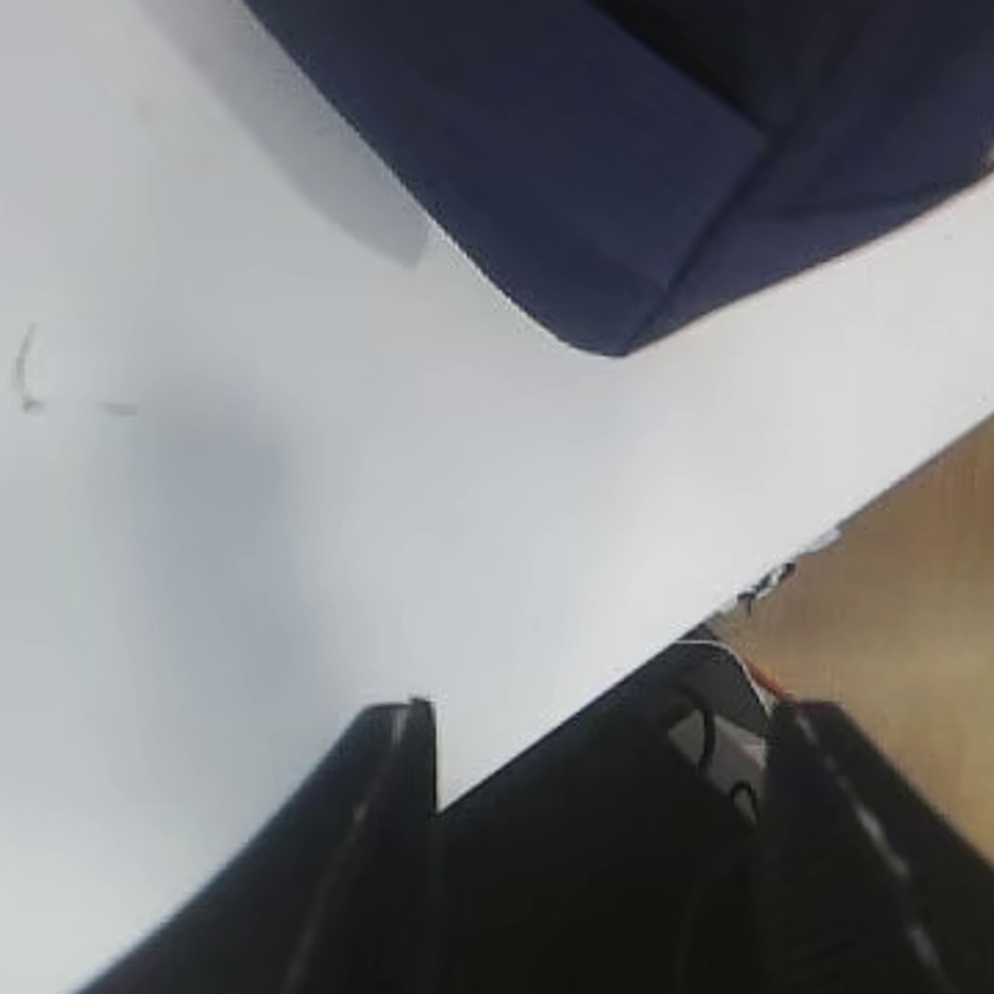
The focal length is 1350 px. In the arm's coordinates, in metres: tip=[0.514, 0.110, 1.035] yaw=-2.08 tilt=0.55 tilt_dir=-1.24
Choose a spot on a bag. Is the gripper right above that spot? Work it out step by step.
Bag: pixel (746, 51)
Spot straight below the gripper: (223, 588)
Offset right in the picture ~ 0.057 m
Offset up in the picture ~ 0.097 m
Picture right, in the arm's axes = (cos(yaw), sin(yaw)) = (cos(-2.08), sin(-2.08)) = (-0.487, -0.873)
Picture up, in the arm's axes = (-sin(yaw), cos(yaw)) = (0.873, -0.487)
Move = offset right * picture right + offset up * picture up = 0.057 * (-0.487, -0.873) + 0.097 * (0.873, -0.487) = (0.057, -0.097) m
Target = tip + move = (0.514, 0.110) + (0.057, -0.097) = (0.571, 0.013) m
Distance to move = sqrt(0.057**2 + (-0.097)**2) = 0.113 m
Lined up (within 0.02 m)? 0.113 >= 0.02, so no
